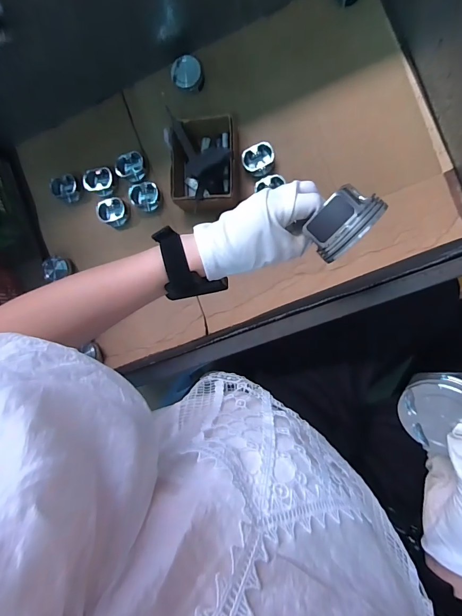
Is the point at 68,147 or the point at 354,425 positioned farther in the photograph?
the point at 68,147

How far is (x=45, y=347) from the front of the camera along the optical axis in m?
0.22

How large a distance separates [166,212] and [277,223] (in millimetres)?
693

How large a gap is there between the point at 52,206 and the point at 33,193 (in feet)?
0.27

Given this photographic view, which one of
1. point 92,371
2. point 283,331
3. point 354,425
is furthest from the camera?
point 354,425

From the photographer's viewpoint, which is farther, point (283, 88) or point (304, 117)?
point (283, 88)

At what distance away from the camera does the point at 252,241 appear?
1.058 feet

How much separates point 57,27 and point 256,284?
67.9 cm

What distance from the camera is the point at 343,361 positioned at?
1.716 ft

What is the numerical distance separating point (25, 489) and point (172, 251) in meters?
0.24

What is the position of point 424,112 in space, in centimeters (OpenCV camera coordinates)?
(45.2, -45.6, 80.0)

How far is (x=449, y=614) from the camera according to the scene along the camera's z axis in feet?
1.02

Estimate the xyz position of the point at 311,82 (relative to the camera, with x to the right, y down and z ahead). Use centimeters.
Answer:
(22.3, -62.3, 94.4)

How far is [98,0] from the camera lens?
2.223ft

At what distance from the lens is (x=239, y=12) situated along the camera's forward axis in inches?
31.14

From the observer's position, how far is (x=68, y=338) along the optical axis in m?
0.34

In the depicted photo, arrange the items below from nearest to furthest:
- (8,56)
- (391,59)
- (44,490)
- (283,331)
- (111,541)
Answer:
(44,490)
(111,541)
(283,331)
(8,56)
(391,59)

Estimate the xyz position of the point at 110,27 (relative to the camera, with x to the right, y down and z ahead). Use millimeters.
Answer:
(-260, -606, 740)

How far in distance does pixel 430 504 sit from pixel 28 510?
379mm

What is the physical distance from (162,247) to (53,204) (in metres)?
0.79

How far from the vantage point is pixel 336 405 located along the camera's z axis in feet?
1.66

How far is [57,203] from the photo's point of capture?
955mm

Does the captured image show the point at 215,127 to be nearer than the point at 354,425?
No
